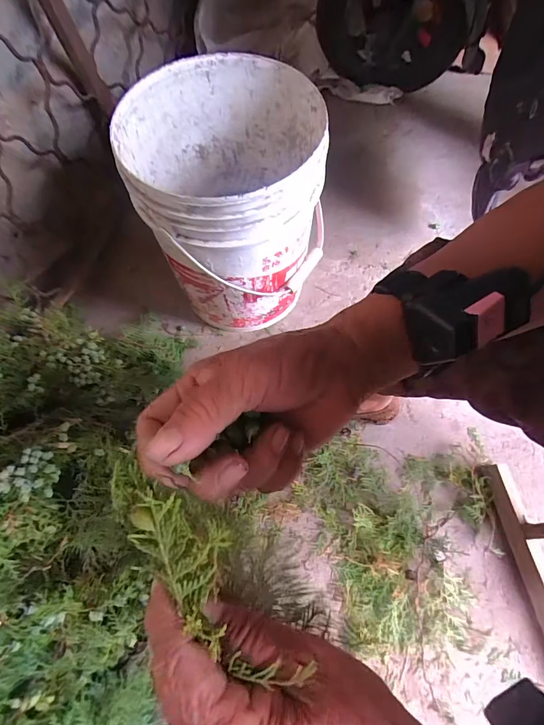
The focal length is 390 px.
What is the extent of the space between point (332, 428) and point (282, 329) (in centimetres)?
56.7

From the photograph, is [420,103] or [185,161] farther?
[420,103]

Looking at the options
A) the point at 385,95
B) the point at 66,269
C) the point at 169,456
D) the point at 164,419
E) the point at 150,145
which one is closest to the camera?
the point at 169,456

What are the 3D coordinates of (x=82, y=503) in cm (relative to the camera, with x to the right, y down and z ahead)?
(-26.4, 19.6, 53.6)

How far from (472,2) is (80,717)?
1.290 metres

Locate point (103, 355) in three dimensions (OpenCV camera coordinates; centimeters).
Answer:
(-29.3, -1.3, 67.0)

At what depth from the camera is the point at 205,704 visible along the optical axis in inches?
5.67

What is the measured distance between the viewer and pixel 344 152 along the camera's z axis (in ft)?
2.877

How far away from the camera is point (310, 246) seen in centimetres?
67.7

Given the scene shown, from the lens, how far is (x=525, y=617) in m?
0.561

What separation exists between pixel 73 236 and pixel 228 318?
34.1 cm

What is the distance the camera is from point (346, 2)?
715 millimetres

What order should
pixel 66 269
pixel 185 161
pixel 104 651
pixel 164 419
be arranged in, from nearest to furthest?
1. pixel 164 419
2. pixel 104 651
3. pixel 185 161
4. pixel 66 269

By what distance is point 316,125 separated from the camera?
0.546 meters

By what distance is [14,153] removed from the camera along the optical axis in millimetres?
700

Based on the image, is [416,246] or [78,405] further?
[416,246]

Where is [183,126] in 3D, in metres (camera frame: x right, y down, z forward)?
(-0.140, -0.374, 0.610)

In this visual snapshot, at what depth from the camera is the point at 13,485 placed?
0.472 meters

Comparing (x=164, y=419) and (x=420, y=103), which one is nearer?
(x=164, y=419)

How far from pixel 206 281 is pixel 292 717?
21.56 inches

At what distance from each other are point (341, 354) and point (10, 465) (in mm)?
480

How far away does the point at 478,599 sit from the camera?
1.864ft

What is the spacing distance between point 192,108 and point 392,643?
0.848 meters
